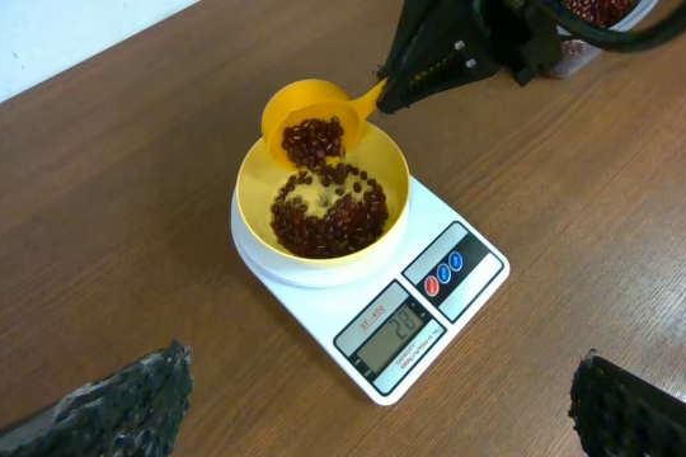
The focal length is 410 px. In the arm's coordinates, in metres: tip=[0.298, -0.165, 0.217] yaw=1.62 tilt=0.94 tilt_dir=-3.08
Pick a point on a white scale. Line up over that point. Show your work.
White scale: pixel (385, 319)
Spot straight below the gripper: (387, 422)
Offset right in the image ≈ -0.002 m
Offset up in the image ≈ 0.069 m
Image right, in the arm's axes = (cos(yaw), sin(yaw)) = (cos(1.62), sin(1.62)) = (-0.049, 0.999)
Image up, in the arm's axes = (-sin(yaw), cos(yaw)) = (-0.999, -0.049)
Move = offset right × image right + offset up × image up = -0.002 × (-0.049, 0.999) + 0.069 × (-0.999, -0.049) = (-0.069, -0.005) m
New position = tip + move = (0.298, -0.165) + (-0.069, -0.005) = (0.229, -0.170) m
Distance to move = √((-0.069)² + (-0.005)²) = 0.069 m
Lined up before moving (within 0.02 m)? 0.069 ≥ 0.02, so no
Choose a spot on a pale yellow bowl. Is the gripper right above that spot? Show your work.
Pale yellow bowl: pixel (262, 178)
Spot straight below the gripper: (387, 422)
Offset right in the image ≈ -0.095 m
Offset up in the image ≈ 0.162 m
Image right, in the arm's axes = (cos(yaw), sin(yaw)) = (cos(1.62), sin(1.62)) = (-0.049, 0.999)
Image up, in the arm's axes = (-sin(yaw), cos(yaw)) = (-0.999, -0.049)
Move = offset right × image right + offset up × image up = -0.095 × (-0.049, 0.999) + 0.162 × (-0.999, -0.049) = (-0.157, -0.103) m
New position = tip + move = (0.298, -0.165) + (-0.157, -0.103) = (0.141, -0.268) m
Distance to move = √((-0.157)² + (-0.103)²) = 0.188 m
Lined up (within 0.02 m)? 0.188 ≥ 0.02, so no
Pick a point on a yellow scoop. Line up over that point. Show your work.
Yellow scoop: pixel (313, 99)
Spot straight below the gripper: (387, 422)
Offset right in the image ≈ -0.047 m
Offset up in the image ≈ 0.172 m
Image right, in the arm's axes = (cos(yaw), sin(yaw)) = (cos(1.62), sin(1.62)) = (-0.049, 0.999)
Image up, in the arm's axes = (-sin(yaw), cos(yaw)) = (-0.999, -0.049)
Move = offset right × image right + offset up × image up = -0.047 × (-0.049, 0.999) + 0.172 × (-0.999, -0.049) = (-0.170, -0.055) m
New position = tip + move = (0.298, -0.165) + (-0.170, -0.055) = (0.128, -0.220) m
Distance to move = √((-0.170)² + (-0.055)²) = 0.179 m
Lined up before moving (within 0.02 m)? 0.179 ≥ 0.02, so no
